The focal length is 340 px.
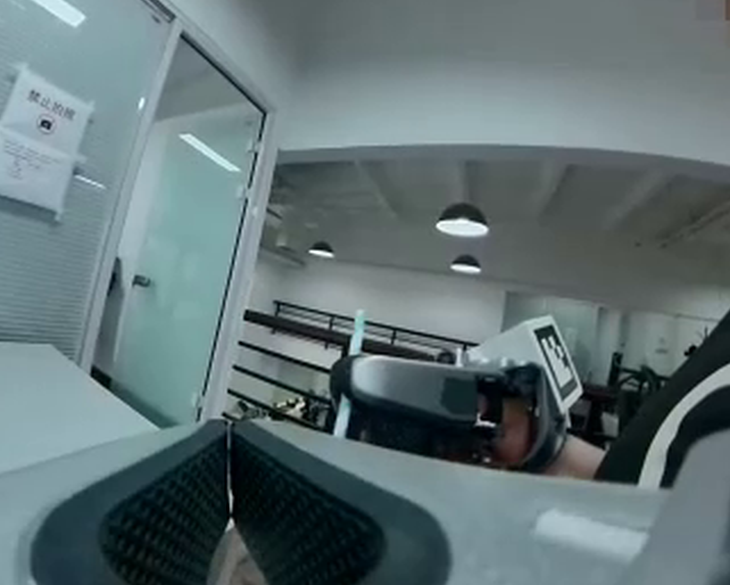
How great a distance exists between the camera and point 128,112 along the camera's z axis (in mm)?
1064

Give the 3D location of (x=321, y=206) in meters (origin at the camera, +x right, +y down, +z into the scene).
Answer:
(-0.709, -1.522, 5.994)

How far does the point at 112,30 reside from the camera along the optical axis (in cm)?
88.2

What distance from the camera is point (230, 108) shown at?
1.861 metres

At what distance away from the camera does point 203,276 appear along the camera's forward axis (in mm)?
2014

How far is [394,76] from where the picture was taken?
2.073 meters

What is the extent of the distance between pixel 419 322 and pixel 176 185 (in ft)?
17.052

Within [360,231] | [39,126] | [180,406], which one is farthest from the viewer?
[360,231]

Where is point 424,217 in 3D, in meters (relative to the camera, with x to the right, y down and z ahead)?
(1.075, -1.300, 6.286)

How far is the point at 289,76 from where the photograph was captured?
218.9cm

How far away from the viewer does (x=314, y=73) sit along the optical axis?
222.5cm

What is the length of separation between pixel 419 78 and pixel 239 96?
114.5 centimetres

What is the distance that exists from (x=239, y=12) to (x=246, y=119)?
2.267 feet

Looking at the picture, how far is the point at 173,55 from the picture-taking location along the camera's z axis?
4.275 feet

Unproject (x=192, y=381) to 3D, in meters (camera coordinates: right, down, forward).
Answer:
(-1.056, 0.600, 1.977)

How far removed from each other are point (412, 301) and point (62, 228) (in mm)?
5933

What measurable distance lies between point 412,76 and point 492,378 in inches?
90.76

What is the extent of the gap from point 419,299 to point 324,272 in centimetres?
178.1

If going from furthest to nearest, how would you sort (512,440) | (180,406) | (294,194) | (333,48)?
(294,194)
(333,48)
(180,406)
(512,440)

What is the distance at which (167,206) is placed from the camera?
1.929m

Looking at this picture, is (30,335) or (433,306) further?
(433,306)

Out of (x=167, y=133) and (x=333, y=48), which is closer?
(x=167, y=133)

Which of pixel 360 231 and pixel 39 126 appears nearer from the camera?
pixel 39 126
